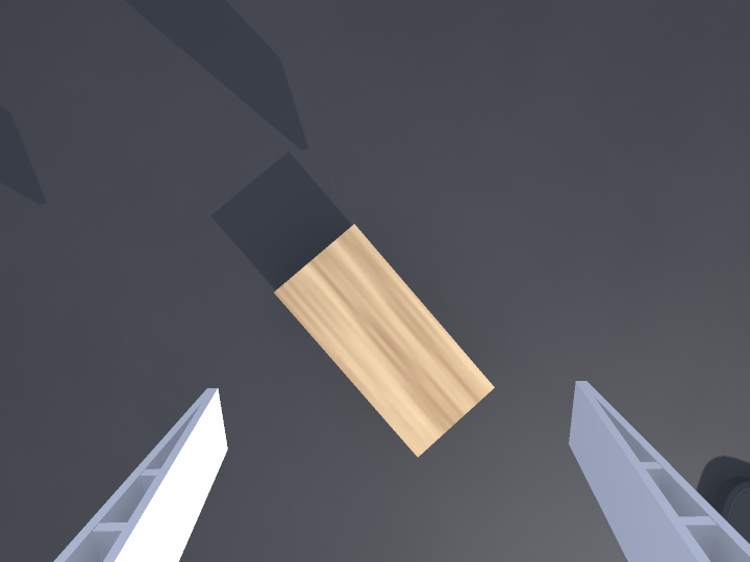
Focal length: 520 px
sideways offset the block vs gripper
Answer:
Something like 0.3 centimeters to the left.
What lateral offset do the fingertips have to make up to be aligned with point (39, 303)?
Answer:
Approximately 12.0 centimeters to the left.
I need the approach-axis distance from the fingertips to the block.
Answer:
It's 4.2 centimeters.
Point (644, 15): still ahead of the fingertips after they advance 30 centimeters in the direction they face? (Y/N)
Answer:
N
Is point (168, 212) within a radius of 18 centimeters around the gripper fingertips? (Y/N)
Answer:
Y
camera to point (39, 303) distance pls
Answer:
It's 17.4 centimeters away.
Lateral offset direction of point (644, 15) relative to the TCP: left or right?
Answer:
Looks like right.
